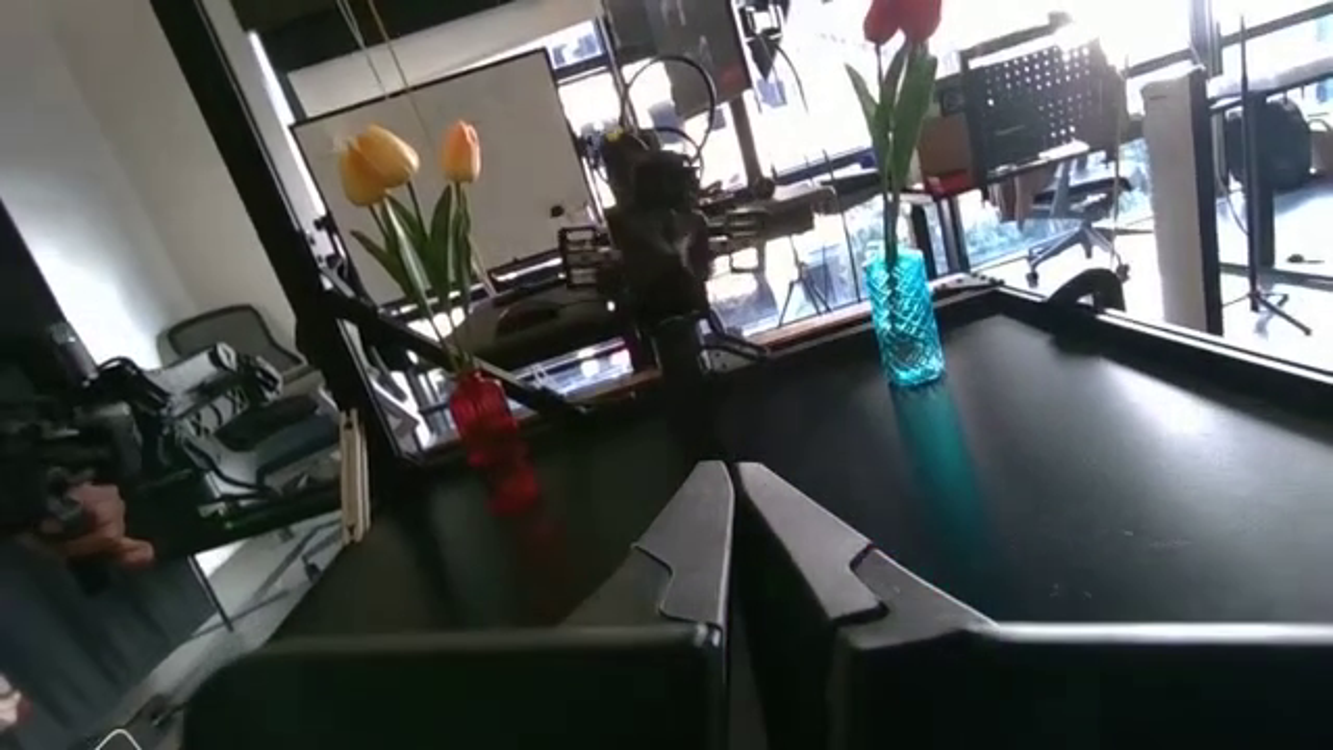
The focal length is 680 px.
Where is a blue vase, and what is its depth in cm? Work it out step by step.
Pixel: (896, 284)
Opposite edges: (894, 268), (918, 386)
Size in the image = √((918 − 894)² + (386 − 268)²) = 120 px
Actual size ≈ 11.2 cm
Distance = focal length × actual size / size in the image = 680 × 11.2 / 120 = 63.5 cm
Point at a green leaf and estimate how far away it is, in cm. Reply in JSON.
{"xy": [919, 80], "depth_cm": 54.2}
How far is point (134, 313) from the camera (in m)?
3.081
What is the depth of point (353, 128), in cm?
303.0
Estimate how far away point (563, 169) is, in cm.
311.7
